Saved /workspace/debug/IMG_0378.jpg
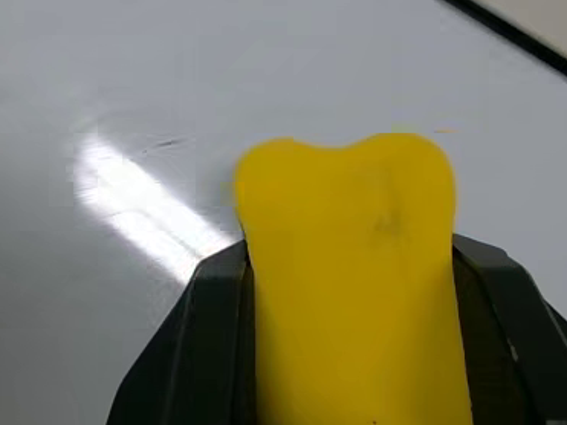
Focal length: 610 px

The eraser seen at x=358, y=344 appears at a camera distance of 8.4 cm.
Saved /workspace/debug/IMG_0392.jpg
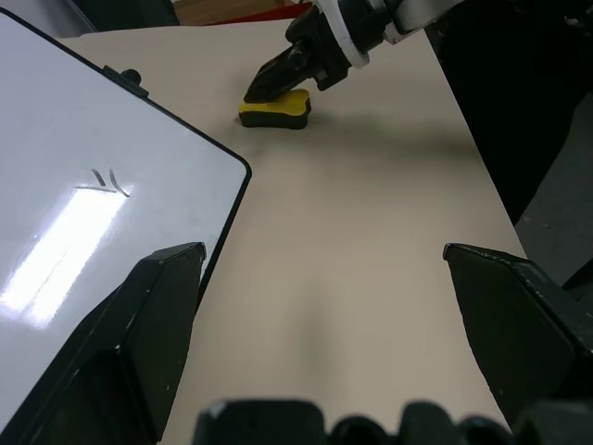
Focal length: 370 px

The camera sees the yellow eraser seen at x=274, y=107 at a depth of 34.4 cm.
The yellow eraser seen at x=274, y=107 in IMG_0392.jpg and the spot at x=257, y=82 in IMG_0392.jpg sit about 2.8 cm from each other.
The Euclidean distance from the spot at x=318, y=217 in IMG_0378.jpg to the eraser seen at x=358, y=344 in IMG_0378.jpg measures 2.0 cm.
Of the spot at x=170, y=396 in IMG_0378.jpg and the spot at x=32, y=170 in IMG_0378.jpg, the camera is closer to the spot at x=170, y=396 in IMG_0378.jpg.
